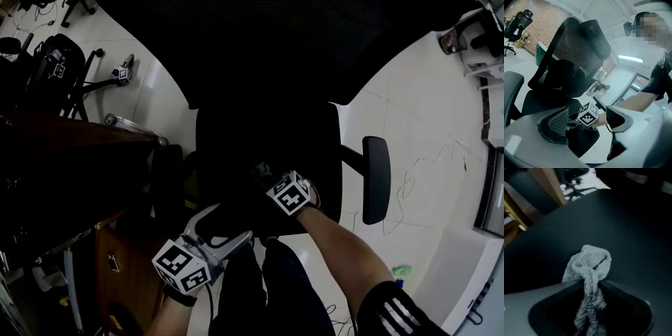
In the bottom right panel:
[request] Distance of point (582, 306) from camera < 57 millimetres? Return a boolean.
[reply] False
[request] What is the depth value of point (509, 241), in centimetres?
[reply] Roughly 41.9 centimetres
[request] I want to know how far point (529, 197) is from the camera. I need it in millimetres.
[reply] Roughly 207 millimetres
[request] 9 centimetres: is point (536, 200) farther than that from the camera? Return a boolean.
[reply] True
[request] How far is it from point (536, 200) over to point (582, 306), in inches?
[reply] Roughly 10.5 inches
